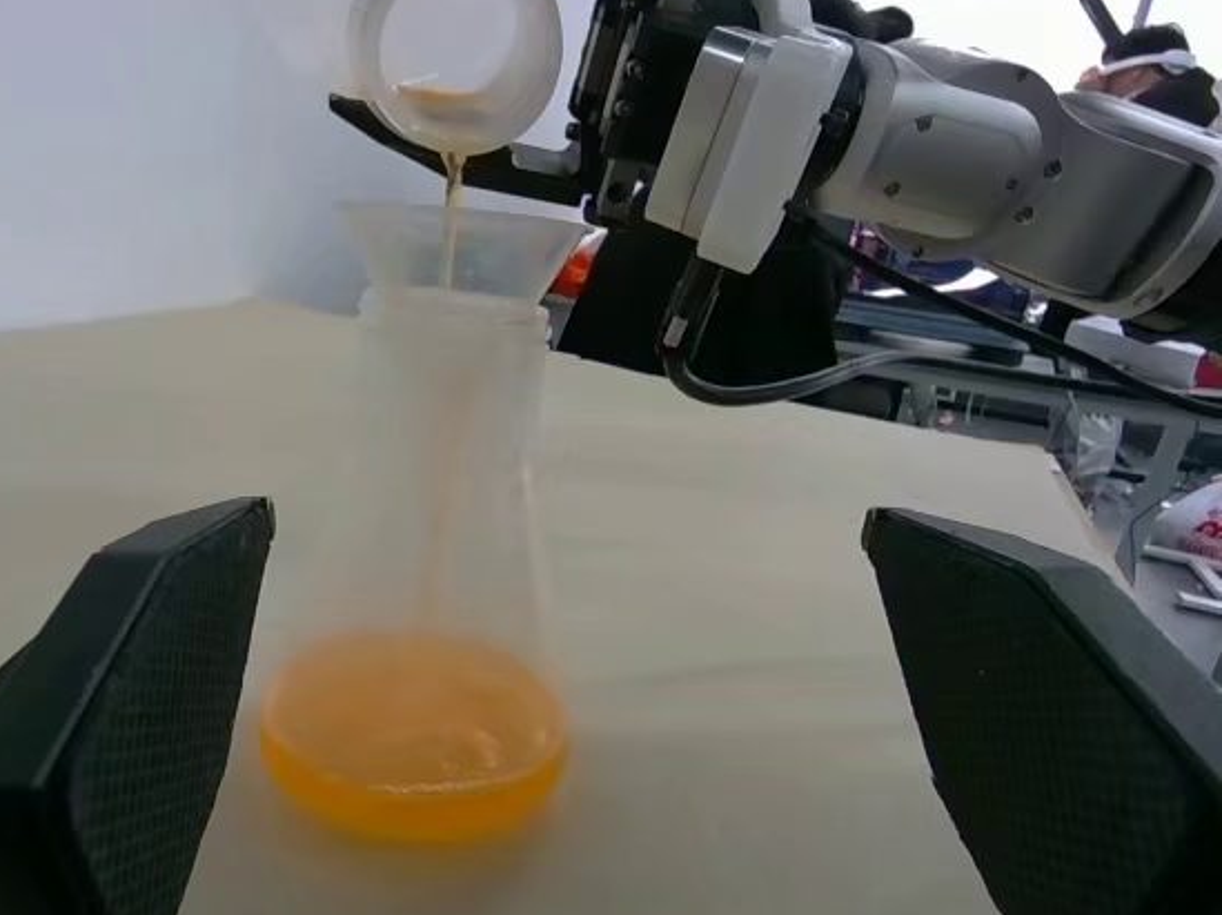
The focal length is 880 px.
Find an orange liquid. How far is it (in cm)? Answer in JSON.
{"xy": [461, 762], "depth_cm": 24.4}
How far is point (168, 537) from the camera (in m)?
0.08
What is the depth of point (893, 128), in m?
0.22
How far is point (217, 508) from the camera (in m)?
0.10
